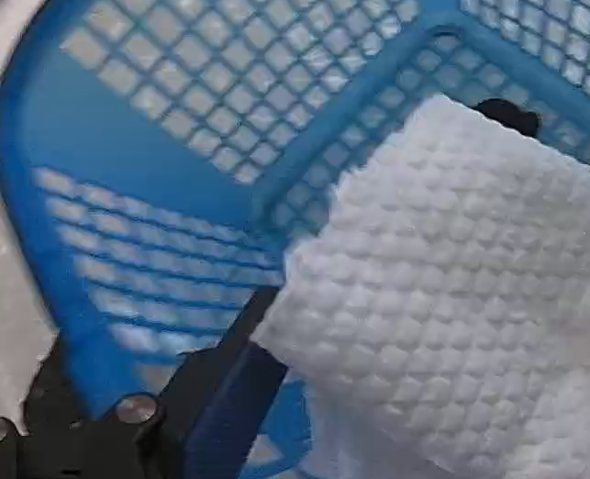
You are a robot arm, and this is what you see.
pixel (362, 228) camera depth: 10.7 cm
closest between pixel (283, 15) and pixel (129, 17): pixel (129, 17)
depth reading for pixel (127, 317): 13.4 cm
